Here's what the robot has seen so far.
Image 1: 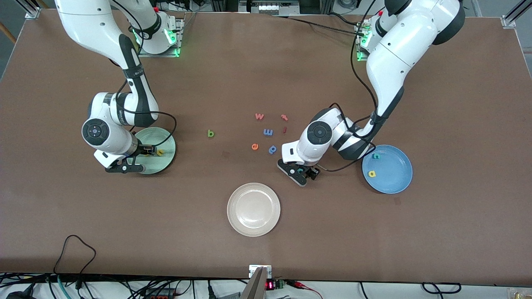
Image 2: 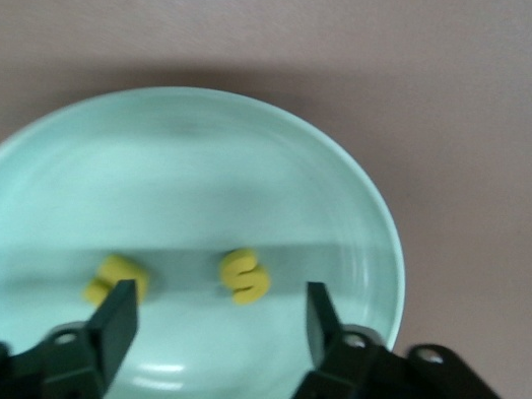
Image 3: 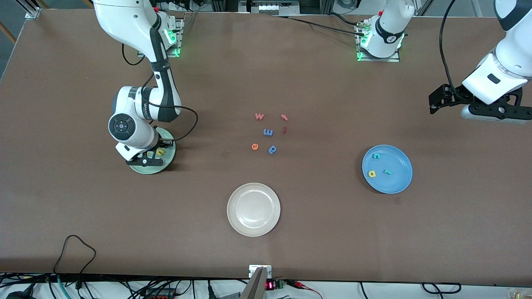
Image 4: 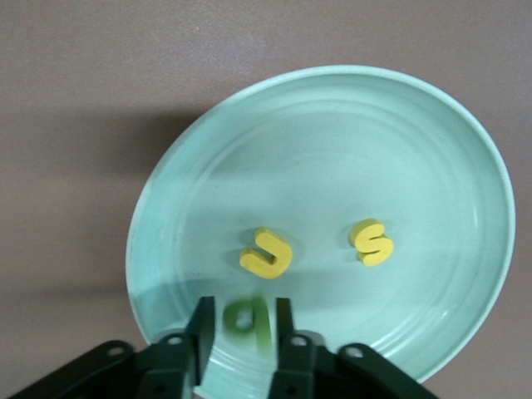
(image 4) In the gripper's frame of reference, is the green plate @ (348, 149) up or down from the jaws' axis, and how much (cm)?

up 8.6 cm

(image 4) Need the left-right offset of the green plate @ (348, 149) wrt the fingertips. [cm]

right 5.3 cm

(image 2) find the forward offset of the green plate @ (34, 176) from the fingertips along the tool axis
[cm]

0.5 cm

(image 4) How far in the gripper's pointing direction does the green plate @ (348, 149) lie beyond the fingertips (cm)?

1.2 cm

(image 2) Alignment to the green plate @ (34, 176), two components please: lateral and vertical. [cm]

left 7.9 cm, up 5.2 cm

